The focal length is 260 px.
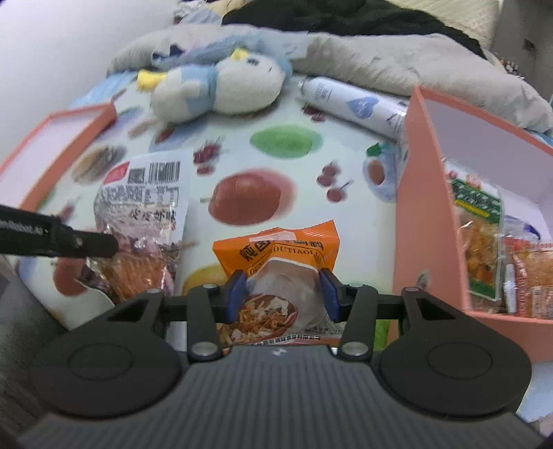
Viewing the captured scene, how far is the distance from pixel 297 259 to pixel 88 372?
11.3cm

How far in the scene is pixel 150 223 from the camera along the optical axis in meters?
0.20

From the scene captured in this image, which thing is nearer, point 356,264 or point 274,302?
point 274,302

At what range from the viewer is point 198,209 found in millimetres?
285

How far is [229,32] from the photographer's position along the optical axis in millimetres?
554

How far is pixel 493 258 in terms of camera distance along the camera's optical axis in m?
0.20

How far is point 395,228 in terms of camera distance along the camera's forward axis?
0.895 ft

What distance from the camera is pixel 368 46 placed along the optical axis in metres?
0.51

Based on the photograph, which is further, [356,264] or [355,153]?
[355,153]

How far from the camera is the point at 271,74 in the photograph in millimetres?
372

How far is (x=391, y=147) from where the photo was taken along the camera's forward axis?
1.217ft

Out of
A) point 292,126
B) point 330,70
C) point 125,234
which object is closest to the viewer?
point 125,234

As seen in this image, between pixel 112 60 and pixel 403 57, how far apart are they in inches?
36.82

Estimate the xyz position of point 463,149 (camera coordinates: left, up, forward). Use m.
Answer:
(-0.277, 0.098, 0.309)

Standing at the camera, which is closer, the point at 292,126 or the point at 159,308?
the point at 159,308

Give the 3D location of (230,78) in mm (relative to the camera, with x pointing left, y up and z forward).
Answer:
(76, 207, 349)

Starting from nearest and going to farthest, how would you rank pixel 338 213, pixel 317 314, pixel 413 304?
1. pixel 413 304
2. pixel 317 314
3. pixel 338 213

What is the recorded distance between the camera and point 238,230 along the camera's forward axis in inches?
10.59

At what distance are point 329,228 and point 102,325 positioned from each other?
0.439 feet

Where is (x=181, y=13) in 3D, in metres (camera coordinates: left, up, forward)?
(0.684, 1.385, 1.270)

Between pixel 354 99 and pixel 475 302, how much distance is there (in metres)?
0.33

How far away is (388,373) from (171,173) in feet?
0.75

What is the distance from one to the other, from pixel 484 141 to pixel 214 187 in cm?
39.5
